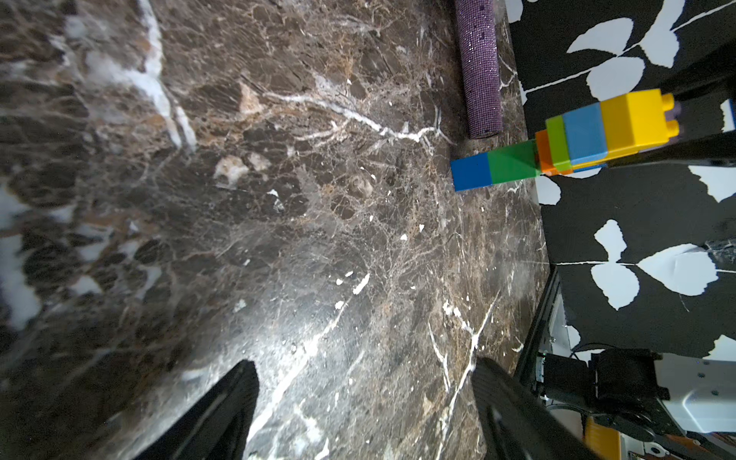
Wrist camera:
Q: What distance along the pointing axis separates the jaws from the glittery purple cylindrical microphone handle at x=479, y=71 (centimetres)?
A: Around 28.1 cm forward.
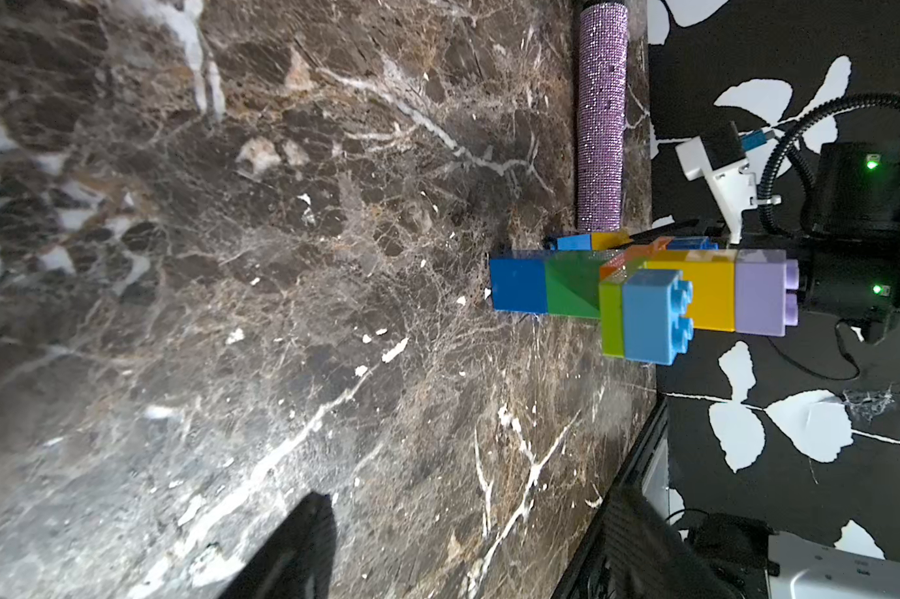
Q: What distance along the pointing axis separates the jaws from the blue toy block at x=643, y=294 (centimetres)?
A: Around 9.6 cm forward.
